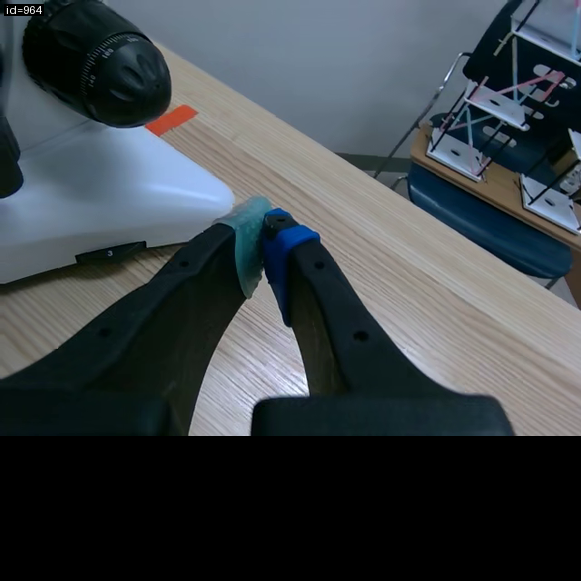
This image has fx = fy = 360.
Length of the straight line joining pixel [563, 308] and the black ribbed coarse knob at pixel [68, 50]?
around 17.7 inches

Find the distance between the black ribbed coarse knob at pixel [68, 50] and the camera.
around 6.3 inches

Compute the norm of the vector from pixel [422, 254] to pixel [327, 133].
around 39.5 inches

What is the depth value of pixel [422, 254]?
around 13.4 inches

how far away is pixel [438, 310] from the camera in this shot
around 12.0 inches

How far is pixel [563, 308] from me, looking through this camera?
around 13.8 inches

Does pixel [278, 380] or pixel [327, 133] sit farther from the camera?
pixel [327, 133]

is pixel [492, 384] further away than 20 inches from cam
no

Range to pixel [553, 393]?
around 11.3 inches

